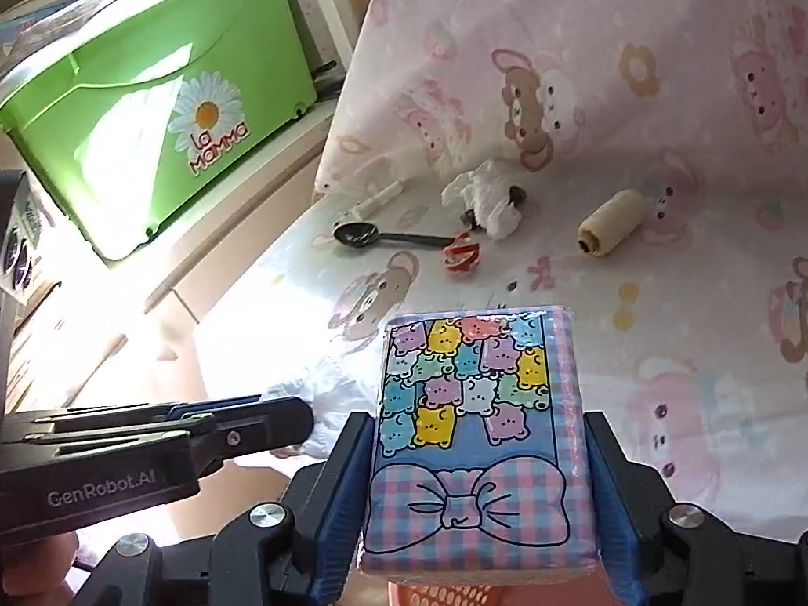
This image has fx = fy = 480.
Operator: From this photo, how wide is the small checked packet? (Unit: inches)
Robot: 1.9 inches
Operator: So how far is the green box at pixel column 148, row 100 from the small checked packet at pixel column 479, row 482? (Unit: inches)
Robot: 22.0 inches
